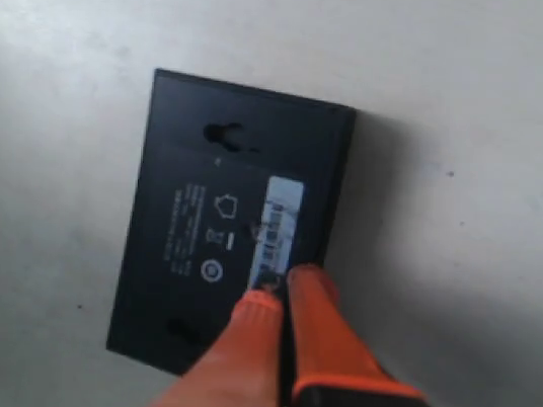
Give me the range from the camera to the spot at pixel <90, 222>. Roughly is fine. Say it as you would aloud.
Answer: Seventeen centimetres
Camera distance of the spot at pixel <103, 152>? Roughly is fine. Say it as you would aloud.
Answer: Seventeen centimetres
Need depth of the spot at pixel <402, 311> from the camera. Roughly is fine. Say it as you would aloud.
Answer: Fifteen centimetres
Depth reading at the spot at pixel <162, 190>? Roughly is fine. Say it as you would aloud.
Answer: Fourteen centimetres
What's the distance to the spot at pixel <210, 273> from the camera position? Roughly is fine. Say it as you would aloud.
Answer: Fourteen centimetres
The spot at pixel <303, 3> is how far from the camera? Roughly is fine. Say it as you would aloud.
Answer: Fourteen centimetres
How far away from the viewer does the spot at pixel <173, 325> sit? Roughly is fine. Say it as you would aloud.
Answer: Fourteen centimetres
